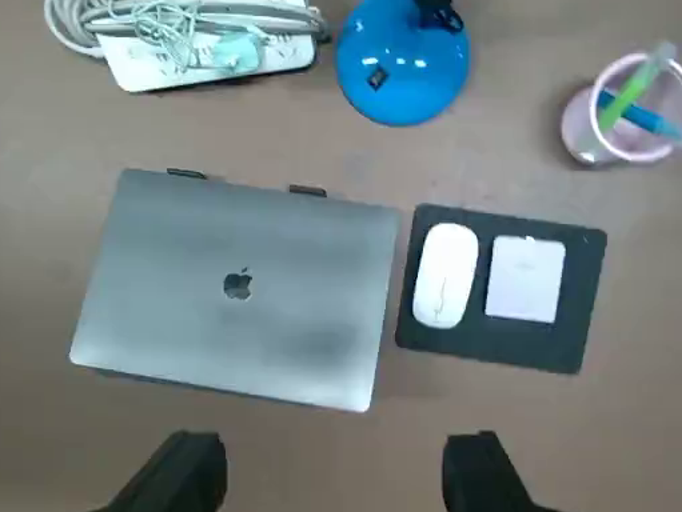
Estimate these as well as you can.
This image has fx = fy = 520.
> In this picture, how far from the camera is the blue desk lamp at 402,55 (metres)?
The depth is 0.539 m.
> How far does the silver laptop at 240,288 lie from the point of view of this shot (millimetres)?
Looks like 532 mm.
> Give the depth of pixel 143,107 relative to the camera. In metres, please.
0.595 m.
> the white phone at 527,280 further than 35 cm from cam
Yep.
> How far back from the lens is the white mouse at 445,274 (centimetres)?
I'd say 53.9 cm.
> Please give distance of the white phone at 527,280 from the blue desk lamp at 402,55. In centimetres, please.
About 27.1 cm apart.
